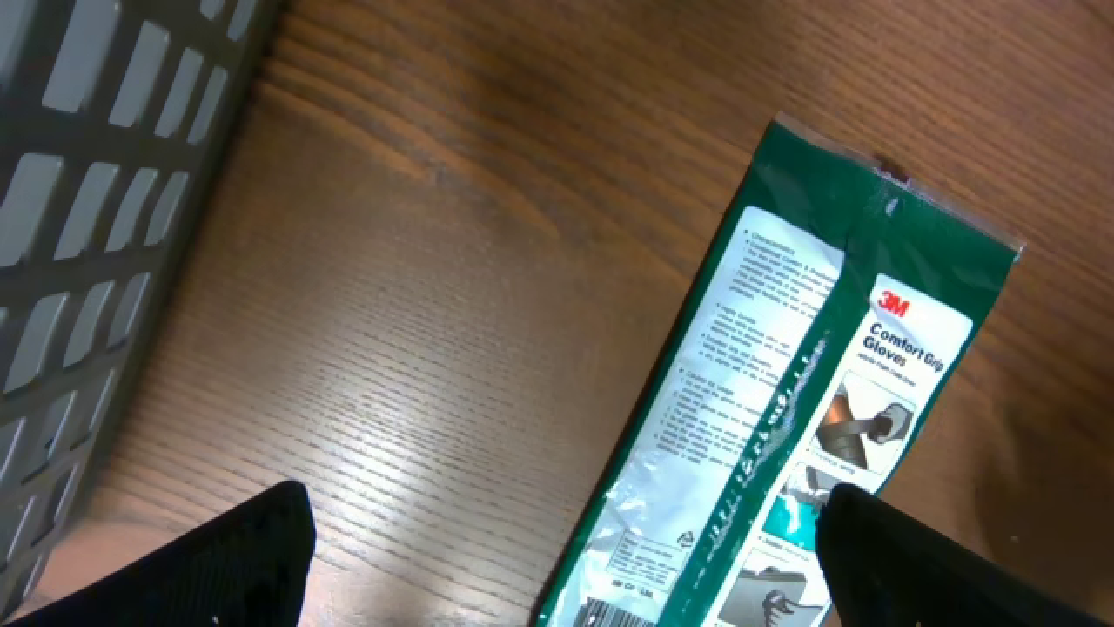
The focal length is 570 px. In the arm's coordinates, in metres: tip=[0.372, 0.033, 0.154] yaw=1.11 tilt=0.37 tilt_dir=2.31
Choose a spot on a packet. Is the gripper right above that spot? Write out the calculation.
Packet: at (848, 284)
Where the gripper would land: (508, 350)
Error right in the image ~ 0.155 m
Error up in the image ~ 0.032 m
Image right, in the arm's axes = (cos(yaw), sin(yaw)) = (cos(1.11), sin(1.11)) = (0.445, 0.896)
Image up, in the arm's axes = (-sin(yaw), cos(yaw)) = (-0.896, 0.445)
Move = error right * image right + error up * image up = 0.155 * (0.445, 0.896) + 0.032 * (-0.896, 0.445) = (0.040, 0.153) m
Goal = tip + move = (0.372, 0.033) + (0.040, 0.153) = (0.412, 0.186) m
Length of the move = sqrt(0.040**2 + 0.153**2) = 0.158 m
Lined up (within 0.02 m)? 0.158 >= 0.02, so no
